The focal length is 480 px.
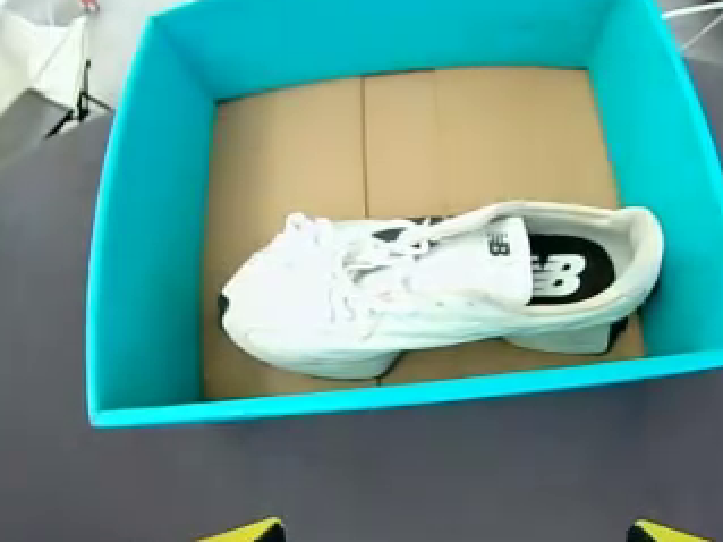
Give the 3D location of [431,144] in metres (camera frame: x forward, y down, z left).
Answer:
(0.391, -0.108, -0.055)

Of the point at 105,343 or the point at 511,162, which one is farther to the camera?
the point at 511,162

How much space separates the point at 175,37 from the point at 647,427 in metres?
0.490

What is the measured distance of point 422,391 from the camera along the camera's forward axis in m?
0.207

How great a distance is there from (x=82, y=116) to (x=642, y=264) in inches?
67.07

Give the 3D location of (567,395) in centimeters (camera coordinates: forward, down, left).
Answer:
(32.2, 9.1, -15.3)

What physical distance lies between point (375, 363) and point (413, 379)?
54mm

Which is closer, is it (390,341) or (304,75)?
(390,341)

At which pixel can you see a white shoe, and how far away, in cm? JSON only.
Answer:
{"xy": [427, 286], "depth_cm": 26.2}

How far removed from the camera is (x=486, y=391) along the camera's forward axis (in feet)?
0.667

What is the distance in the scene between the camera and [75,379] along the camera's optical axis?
395mm

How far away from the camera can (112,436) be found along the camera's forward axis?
37.4cm

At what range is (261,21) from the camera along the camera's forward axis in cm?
34.2

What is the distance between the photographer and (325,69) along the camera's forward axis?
0.409 meters

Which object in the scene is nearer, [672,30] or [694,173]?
[694,173]

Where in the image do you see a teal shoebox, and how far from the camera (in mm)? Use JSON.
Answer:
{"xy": [427, 393], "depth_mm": 206}

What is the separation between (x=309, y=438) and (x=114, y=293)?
17.9 cm

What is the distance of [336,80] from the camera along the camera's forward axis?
42.4 cm

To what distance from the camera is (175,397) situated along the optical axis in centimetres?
32.0
